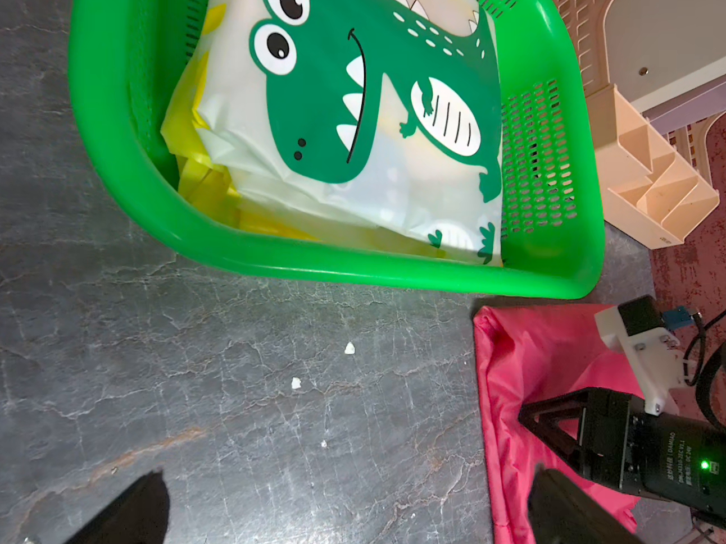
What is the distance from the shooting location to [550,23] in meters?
0.355

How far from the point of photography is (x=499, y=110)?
30.4 cm

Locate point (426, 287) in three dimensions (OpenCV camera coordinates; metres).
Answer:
(0.033, 0.008, 0.203)

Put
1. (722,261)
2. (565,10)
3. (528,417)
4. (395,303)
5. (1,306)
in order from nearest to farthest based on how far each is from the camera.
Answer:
(1,306) → (395,303) → (528,417) → (565,10) → (722,261)

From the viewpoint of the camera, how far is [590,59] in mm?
454

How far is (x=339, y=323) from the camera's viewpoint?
0.280 metres

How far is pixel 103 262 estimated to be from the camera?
0.200 metres

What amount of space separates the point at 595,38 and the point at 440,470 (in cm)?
48.0

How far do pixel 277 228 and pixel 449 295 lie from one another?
0.195 meters

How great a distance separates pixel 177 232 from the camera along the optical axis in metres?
0.135

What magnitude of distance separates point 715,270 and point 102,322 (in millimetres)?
829

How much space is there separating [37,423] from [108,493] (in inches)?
1.84

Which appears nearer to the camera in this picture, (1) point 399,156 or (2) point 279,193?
(2) point 279,193

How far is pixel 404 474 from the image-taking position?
0.950 feet

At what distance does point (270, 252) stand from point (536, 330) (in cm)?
32.0

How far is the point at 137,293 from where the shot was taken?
20.7 cm

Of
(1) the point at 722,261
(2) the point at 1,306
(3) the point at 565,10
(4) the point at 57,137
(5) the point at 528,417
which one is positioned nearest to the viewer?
(2) the point at 1,306

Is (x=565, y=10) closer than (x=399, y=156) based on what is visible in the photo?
No

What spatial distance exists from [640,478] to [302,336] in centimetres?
26.9

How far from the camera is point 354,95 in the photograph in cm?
21.9

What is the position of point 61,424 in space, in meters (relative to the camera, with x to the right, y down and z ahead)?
(-0.147, 0.069, 0.178)

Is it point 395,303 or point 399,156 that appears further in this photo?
point 395,303

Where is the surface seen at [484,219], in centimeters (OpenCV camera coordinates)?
(8.9, -3.6, 28.3)
